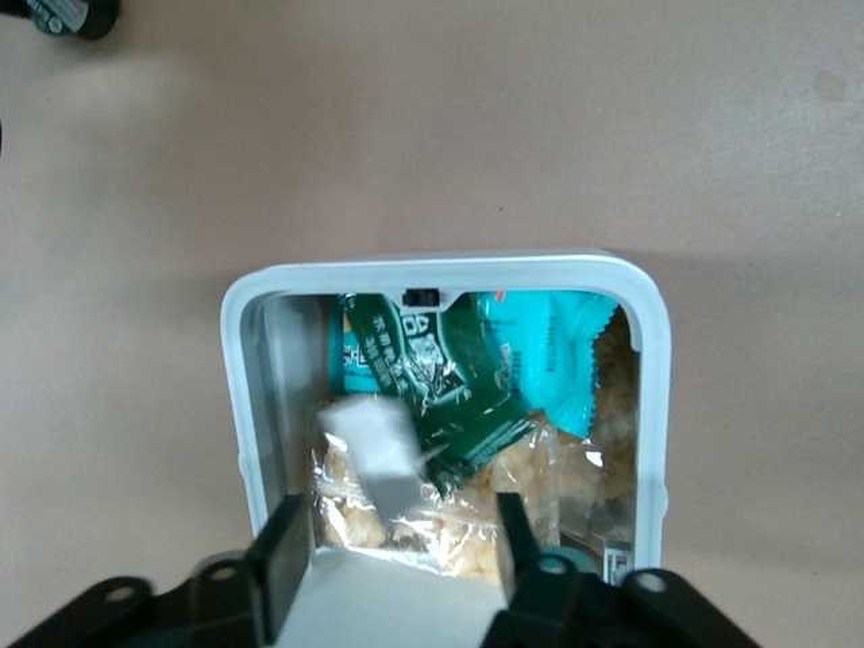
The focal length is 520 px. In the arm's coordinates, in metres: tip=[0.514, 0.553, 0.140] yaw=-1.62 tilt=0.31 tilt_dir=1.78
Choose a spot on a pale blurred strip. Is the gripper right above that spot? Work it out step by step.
Pale blurred strip: at (371, 452)
Going straight down, the gripper lands at: (432, 468)
Error right in the image: about -0.022 m
Error up in the image: about 0.005 m
Image right, in the arm's axes = (cos(yaw), sin(yaw)) = (cos(-1.62), sin(-1.62)) = (-0.049, -0.999)
Image up, in the arm's axes = (-sin(yaw), cos(yaw)) = (0.999, -0.049)
Move = error right * image right + error up * image up = -0.022 * (-0.049, -0.999) + 0.005 * (0.999, -0.049) = (0.006, 0.022) m
Goal = tip + move = (0.514, 0.553) + (0.006, 0.022) = (0.520, 0.575) m
Length of the move = sqrt(0.006^2 + 0.022^2) = 0.023 m
Lined up (within 0.02 m)? 0.023 >= 0.02, so no
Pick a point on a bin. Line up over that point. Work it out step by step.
Bin: at (645, 405)
Going straight down, the gripper lands at: (432, 468)
Error right in the image: about 0.072 m
Error up in the image: about 0.036 m
Image right, in the arm's axes = (cos(yaw), sin(yaw)) = (cos(-1.62), sin(-1.62)) = (-0.049, -0.999)
Image up, in the arm's axes = (-sin(yaw), cos(yaw)) = (0.999, -0.049)
Move = error right * image right + error up * image up = 0.072 * (-0.049, -0.999) + 0.036 * (0.999, -0.049) = (0.032, -0.074) m
Goal = tip + move = (0.514, 0.553) + (0.032, -0.074) = (0.546, 0.479) m
Length of the move = sqrt(0.032^2 + (-0.074)^2) = 0.081 m
Lined up before the move (within 0.02 m)? 0.081 >= 0.02, so no
